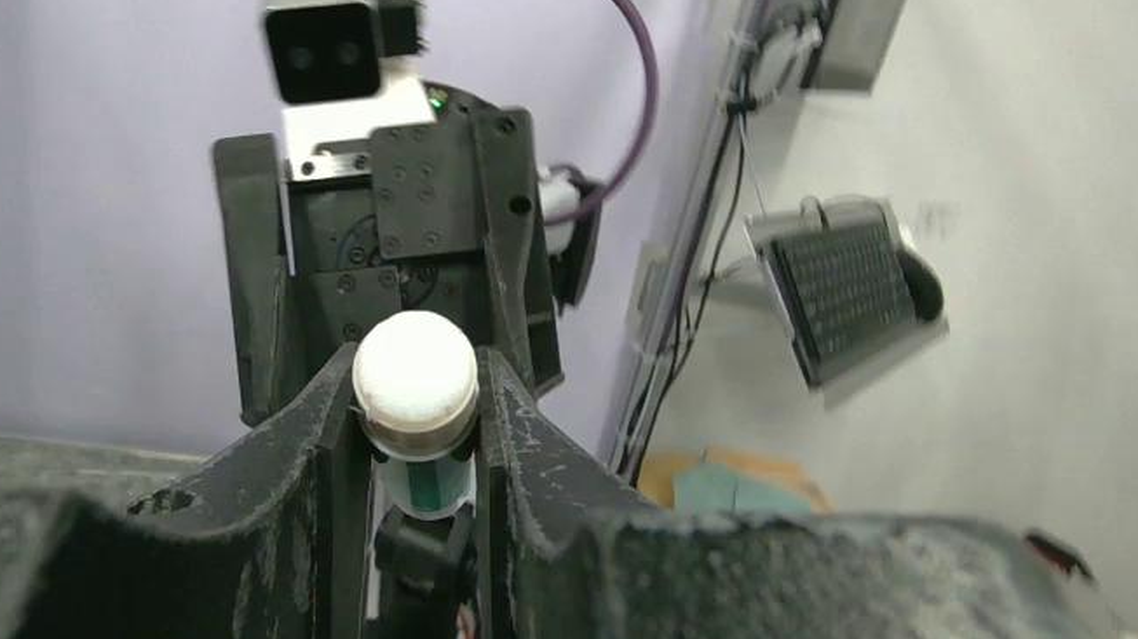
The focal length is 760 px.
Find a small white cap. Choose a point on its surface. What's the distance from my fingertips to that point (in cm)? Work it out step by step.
Where the fingertips would meet: pixel (428, 361), depth: about 14.9 cm
Small white cap: pixel (417, 356), depth: about 11.4 cm
Forward = object depth - fingertip depth = 11.4 - 14.9 = -3.5 cm
Right of the fingertips: about 0.0 cm
Down from the fingertips: about -0.5 cm
Straight-line distance = sqrt(forward^2 + right^2 + down^2) = sqrt((-3.5)^2 + 0.0^2 + (-0.5)^2) = 3.5 cm
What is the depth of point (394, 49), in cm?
28.3
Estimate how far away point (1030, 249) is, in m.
1.120
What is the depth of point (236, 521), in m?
0.066
